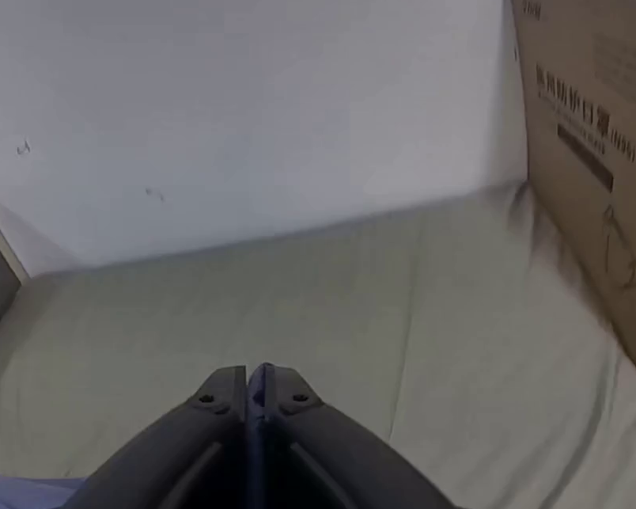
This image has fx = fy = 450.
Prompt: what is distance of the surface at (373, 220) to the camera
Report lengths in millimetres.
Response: about 1077 millimetres

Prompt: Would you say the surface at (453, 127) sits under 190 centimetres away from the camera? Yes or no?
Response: yes

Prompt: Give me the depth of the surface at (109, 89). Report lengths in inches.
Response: about 36.5 inches

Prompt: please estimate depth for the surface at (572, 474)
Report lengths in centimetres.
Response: about 49.6 centimetres

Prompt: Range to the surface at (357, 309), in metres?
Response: about 0.852 metres

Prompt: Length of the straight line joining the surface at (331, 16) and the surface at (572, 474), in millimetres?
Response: about 900 millimetres

